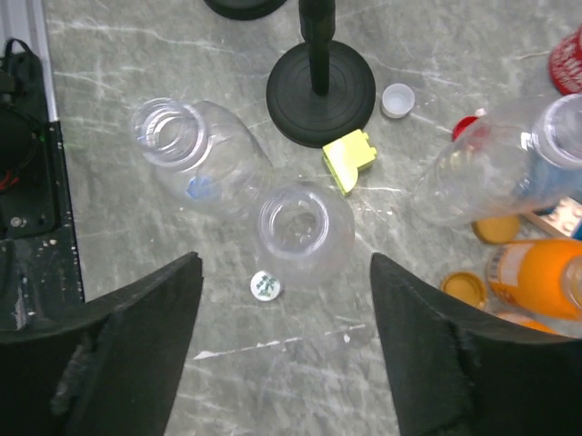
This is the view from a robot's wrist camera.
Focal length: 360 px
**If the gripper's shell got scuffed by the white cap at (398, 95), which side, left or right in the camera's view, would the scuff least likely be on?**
Left.

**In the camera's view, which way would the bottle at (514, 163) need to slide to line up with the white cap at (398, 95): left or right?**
Left.

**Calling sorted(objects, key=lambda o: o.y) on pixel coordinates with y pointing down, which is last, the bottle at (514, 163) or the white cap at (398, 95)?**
The bottle.

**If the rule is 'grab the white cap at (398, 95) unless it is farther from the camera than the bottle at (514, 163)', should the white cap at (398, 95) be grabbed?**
No.

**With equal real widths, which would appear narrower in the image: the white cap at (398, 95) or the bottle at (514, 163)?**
The white cap.

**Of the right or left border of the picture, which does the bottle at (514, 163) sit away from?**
Left.

